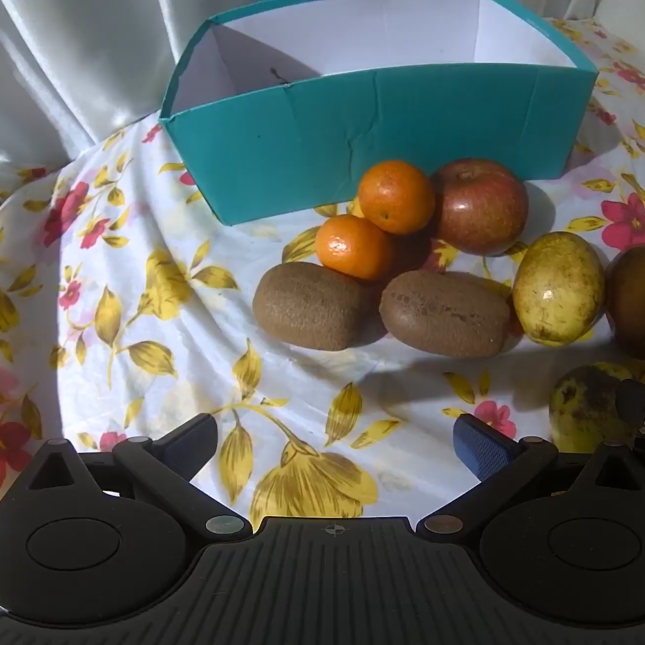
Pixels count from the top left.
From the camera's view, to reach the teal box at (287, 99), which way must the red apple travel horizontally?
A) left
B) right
A
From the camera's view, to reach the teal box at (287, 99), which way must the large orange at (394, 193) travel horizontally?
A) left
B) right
A
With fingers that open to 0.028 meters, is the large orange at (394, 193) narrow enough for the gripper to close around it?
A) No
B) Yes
A
